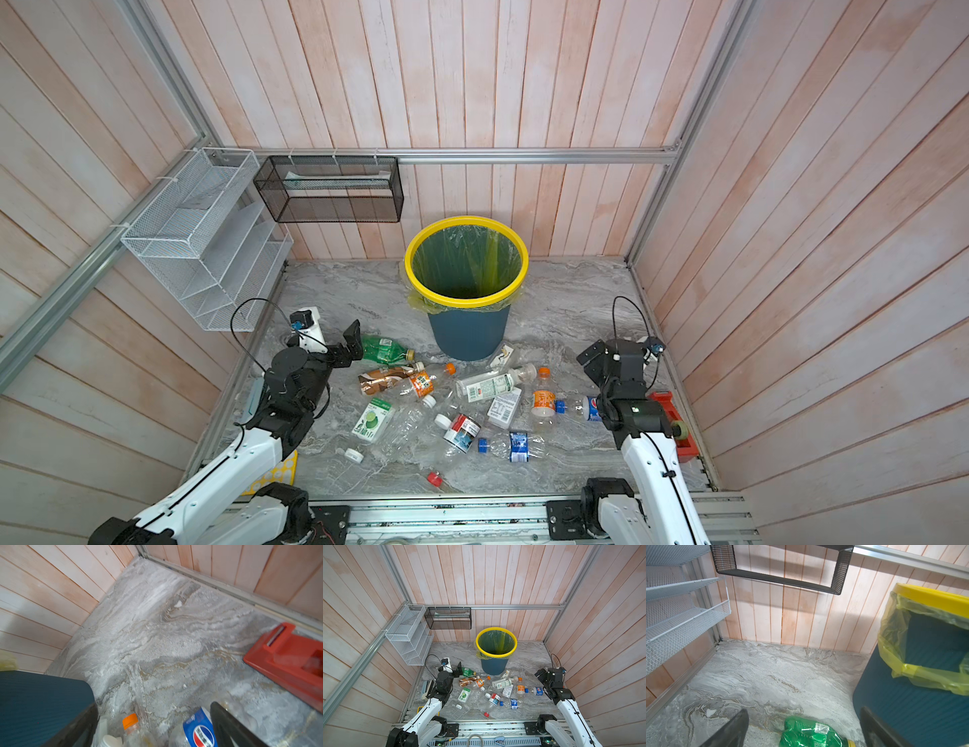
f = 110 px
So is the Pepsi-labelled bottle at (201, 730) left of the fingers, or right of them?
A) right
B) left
A) right
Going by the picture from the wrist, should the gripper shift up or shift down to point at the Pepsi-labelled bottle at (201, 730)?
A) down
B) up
A) down
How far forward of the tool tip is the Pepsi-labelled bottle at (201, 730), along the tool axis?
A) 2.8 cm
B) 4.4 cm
A) 2.8 cm
